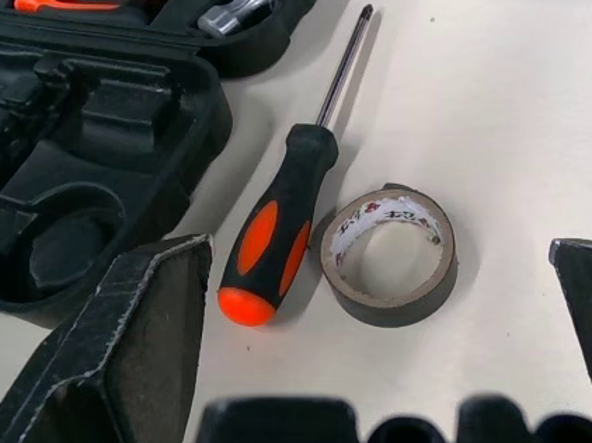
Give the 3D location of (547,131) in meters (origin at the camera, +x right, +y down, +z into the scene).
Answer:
(0.101, -0.037, 0.219)

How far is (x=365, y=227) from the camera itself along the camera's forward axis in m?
0.215

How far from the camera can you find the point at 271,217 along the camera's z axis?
0.710ft

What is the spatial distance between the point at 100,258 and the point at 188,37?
4.93 inches

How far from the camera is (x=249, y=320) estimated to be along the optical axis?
0.200m

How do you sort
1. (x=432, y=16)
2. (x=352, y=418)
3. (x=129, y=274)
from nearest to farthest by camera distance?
(x=352, y=418), (x=129, y=274), (x=432, y=16)

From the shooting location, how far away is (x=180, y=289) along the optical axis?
3.36 inches

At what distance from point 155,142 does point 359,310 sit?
0.435ft

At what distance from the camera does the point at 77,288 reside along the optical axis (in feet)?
0.714

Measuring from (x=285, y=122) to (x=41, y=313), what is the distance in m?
0.128

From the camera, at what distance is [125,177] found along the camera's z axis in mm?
251

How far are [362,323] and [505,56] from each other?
0.138m

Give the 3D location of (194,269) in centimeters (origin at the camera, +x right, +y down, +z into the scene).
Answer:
(-1.7, 0.8, 9.5)

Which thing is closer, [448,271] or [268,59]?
[448,271]

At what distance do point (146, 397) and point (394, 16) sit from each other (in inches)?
9.97

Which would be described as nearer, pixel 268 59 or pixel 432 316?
pixel 432 316

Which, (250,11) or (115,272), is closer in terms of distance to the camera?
(115,272)

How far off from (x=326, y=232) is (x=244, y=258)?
0.031m

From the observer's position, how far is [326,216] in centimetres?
23.0

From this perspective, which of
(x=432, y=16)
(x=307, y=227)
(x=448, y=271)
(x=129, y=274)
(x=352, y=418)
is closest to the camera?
(x=352, y=418)

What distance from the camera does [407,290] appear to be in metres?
0.198

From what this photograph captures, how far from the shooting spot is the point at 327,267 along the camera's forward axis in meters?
0.201

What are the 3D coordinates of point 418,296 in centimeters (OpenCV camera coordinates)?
(4.1, 2.5, 18.4)
